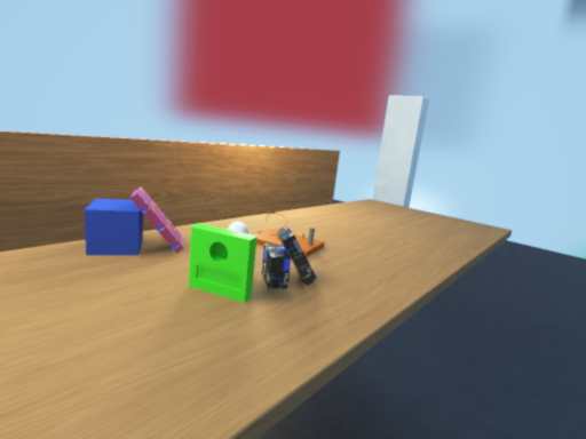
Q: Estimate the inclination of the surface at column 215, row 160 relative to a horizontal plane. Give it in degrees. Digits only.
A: 90
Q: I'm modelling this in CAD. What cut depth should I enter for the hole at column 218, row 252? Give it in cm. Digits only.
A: 1.9
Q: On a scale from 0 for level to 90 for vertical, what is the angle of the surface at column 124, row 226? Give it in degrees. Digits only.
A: 90
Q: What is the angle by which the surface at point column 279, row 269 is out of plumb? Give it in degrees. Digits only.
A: 0
